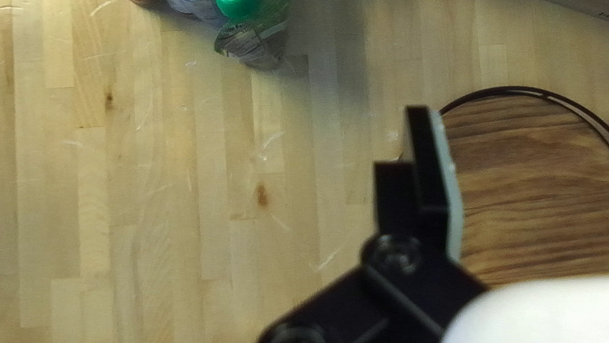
How far off is pixel [406, 317] from pixel [448, 204]? [cm] Tell me briefly.
Roughly 2.2 cm.
Less than 5 cm between the lens and pixel [448, 204]? (yes/no)
no
how far away is pixel [85, 174] from the camera in this shot
[cm] Tell me briefly.
That's 65.4 cm.
distance camera pixel [219, 179]
[cm] Tell me briefly.
Somewhere near 64.8 cm.
